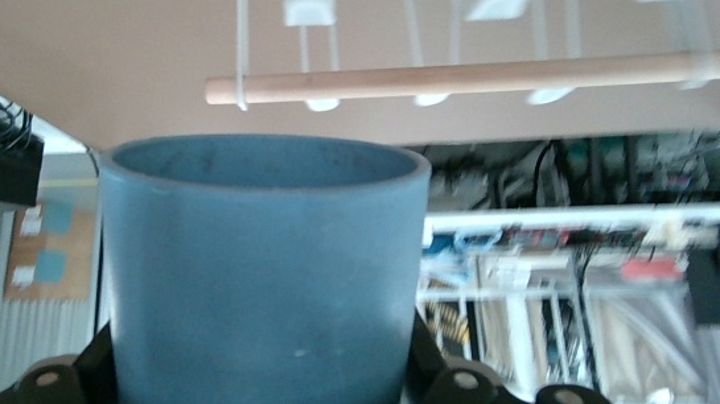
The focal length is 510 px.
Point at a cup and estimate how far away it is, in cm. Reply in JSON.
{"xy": [264, 272], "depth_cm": 8.7}
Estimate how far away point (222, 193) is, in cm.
8.4
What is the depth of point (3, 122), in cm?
76.3
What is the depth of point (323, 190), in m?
0.09
